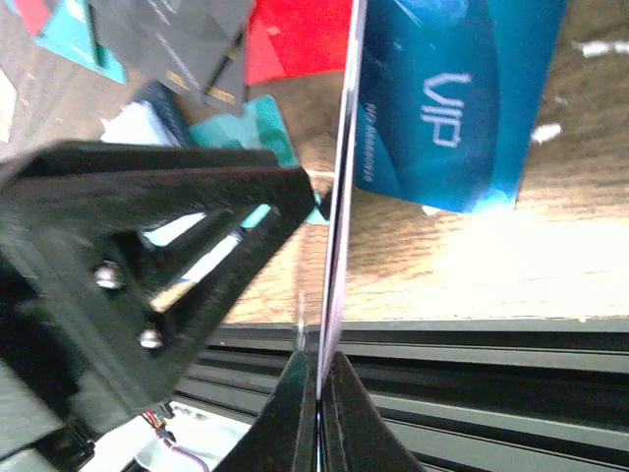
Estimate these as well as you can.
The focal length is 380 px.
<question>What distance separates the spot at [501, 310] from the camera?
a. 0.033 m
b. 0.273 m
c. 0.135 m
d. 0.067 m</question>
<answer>c.</answer>
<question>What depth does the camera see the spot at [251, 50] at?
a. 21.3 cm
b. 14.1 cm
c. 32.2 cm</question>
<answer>b.</answer>
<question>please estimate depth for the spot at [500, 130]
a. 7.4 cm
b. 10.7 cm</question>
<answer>b.</answer>
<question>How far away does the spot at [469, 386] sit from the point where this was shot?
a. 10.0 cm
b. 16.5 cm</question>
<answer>b.</answer>
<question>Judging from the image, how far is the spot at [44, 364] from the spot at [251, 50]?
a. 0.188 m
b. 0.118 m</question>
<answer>b.</answer>
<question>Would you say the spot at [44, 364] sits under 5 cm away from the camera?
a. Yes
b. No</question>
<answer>b.</answer>
